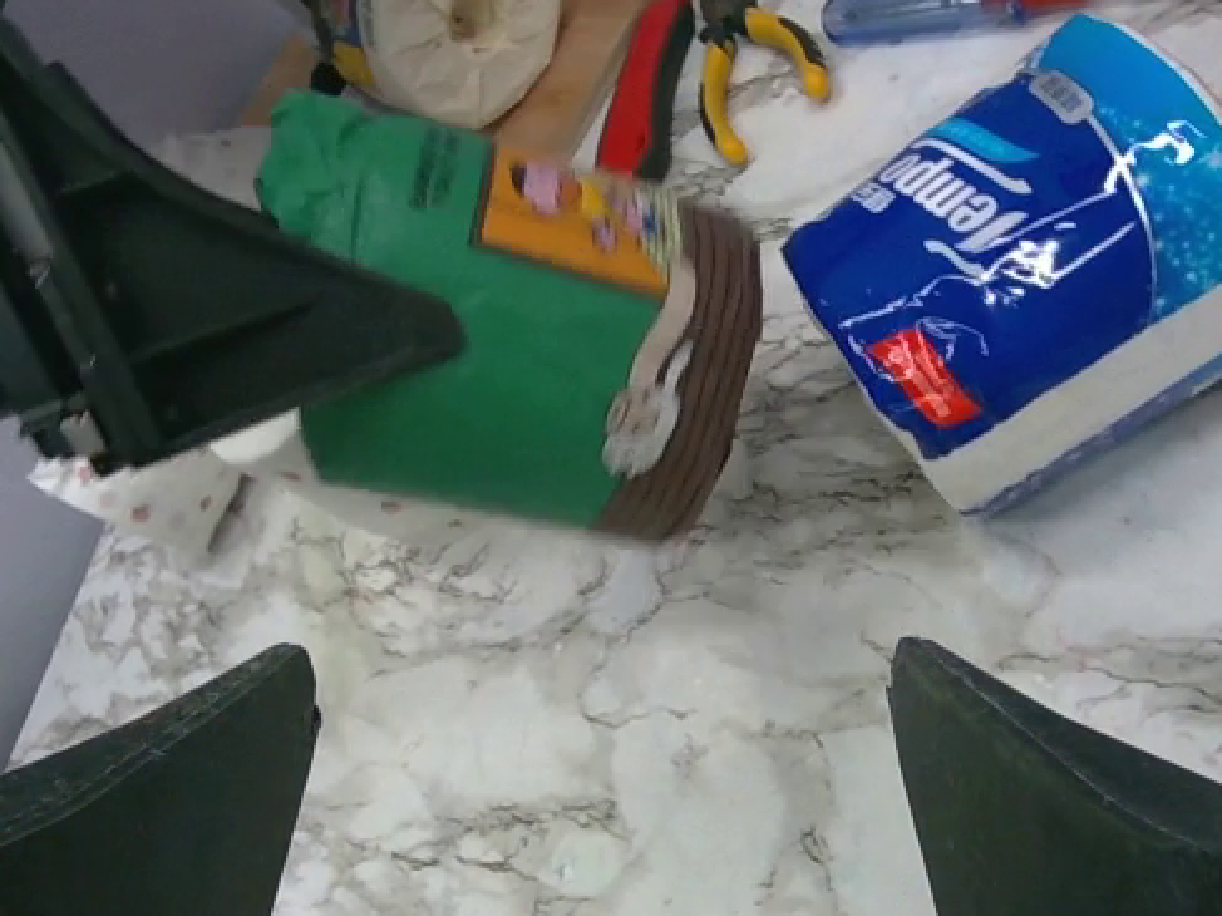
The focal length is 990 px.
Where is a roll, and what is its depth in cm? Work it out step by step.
Location: (435, 16)
Edges: (319, 27), (555, 27)
Apparent size = 555 - 319 = 236 px
Actual size ≈ 13.8 cm
Distance = focal length * actual size / apparent size = 990 * 13.8 / 236 = 57.9 cm
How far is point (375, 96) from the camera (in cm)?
58.7
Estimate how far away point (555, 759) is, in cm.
41.4
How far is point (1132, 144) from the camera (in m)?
0.24
